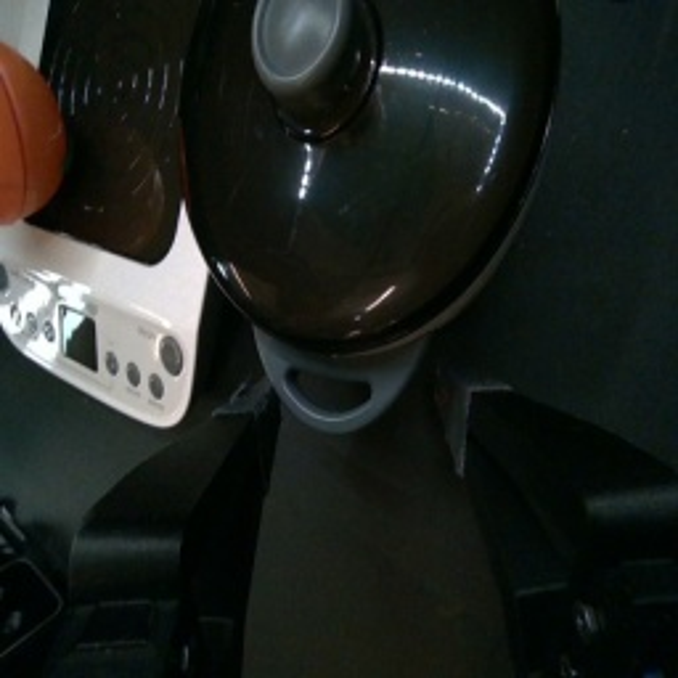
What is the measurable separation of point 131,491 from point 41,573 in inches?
8.61

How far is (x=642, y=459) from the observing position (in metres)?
0.079

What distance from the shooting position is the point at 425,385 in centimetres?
15.7

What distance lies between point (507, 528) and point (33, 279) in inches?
9.59

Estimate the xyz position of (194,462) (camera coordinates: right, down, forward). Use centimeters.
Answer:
(-3.1, 2.0, 8.9)

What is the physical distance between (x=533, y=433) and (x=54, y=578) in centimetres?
26.7

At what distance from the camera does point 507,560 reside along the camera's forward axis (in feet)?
0.345

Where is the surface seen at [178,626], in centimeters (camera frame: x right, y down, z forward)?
(-2.6, 3.5, 6.8)

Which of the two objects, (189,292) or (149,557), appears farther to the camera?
(189,292)

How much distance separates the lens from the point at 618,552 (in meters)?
0.071

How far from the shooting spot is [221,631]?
0.322 feet

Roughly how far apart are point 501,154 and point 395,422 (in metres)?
0.091

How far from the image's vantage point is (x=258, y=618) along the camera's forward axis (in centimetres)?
18.5

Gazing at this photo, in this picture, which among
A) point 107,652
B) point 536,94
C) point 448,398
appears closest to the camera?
point 107,652

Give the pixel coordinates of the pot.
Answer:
(345, 186)

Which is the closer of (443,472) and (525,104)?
(525,104)

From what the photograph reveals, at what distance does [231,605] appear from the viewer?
0.101 metres

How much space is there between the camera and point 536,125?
0.291 feet
